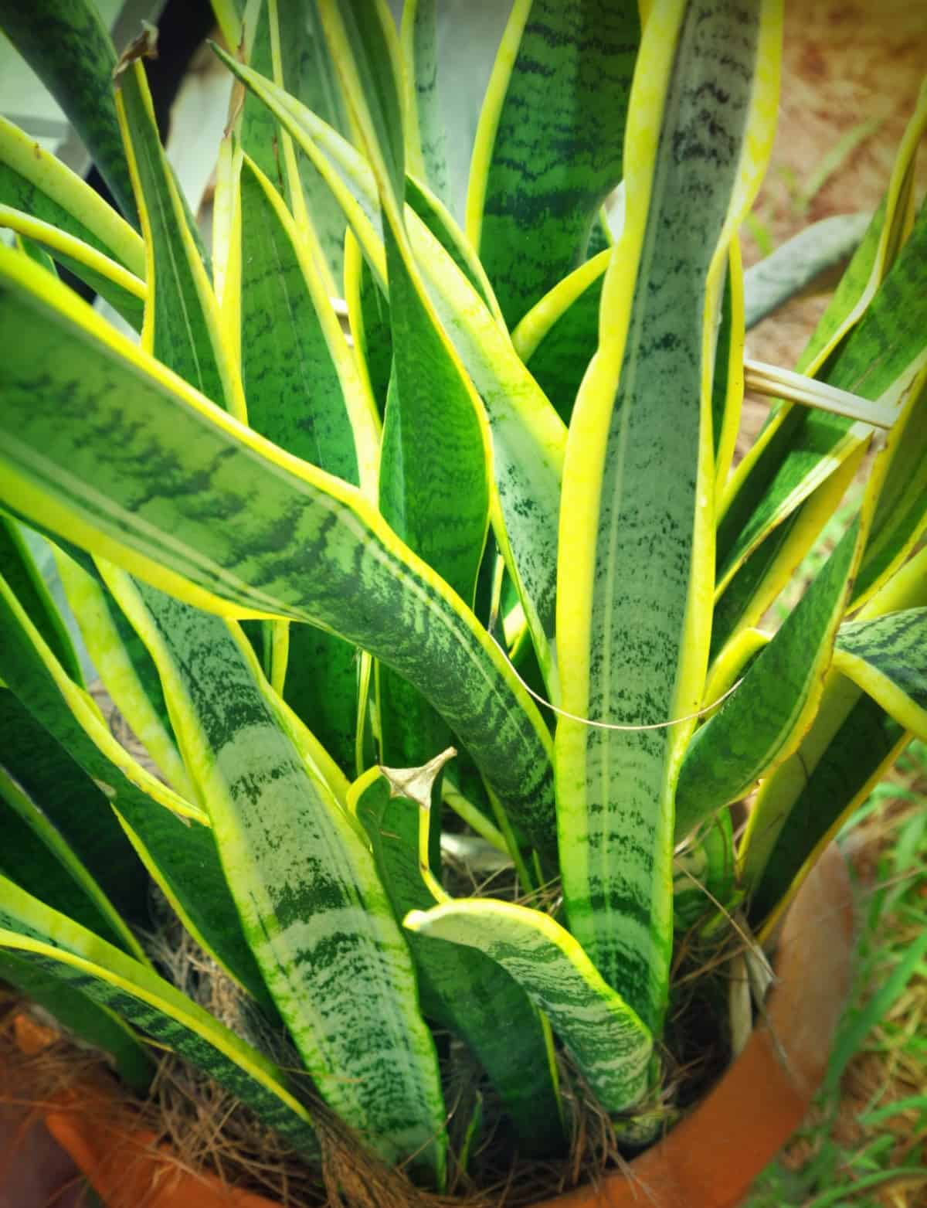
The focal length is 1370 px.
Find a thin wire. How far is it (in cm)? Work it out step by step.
Position in the image: (612, 723)
Endpoints: (518, 682), (714, 708)
Size in pixels = √((714 − 518)² + (708 − 682)²) = 198 px
Actual size ≈ 7.5 cm
Depth = focal length × actual size ÷ size in pixels = 1370 × 7.5 ÷ 198 = 51.9 cm
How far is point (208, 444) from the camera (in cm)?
39.7
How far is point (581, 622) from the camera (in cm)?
52.5
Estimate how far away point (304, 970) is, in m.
0.571
